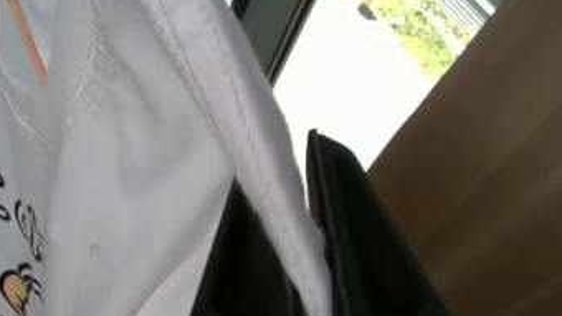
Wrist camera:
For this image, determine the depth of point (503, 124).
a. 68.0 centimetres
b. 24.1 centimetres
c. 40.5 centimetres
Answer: a
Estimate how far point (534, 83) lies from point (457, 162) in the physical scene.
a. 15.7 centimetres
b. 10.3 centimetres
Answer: a
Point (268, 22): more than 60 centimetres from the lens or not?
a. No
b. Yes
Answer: b
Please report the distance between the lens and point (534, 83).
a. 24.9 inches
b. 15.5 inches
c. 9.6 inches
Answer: a
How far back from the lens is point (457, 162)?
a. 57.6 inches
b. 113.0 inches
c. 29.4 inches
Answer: c
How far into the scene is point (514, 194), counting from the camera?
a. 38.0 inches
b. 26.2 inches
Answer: b
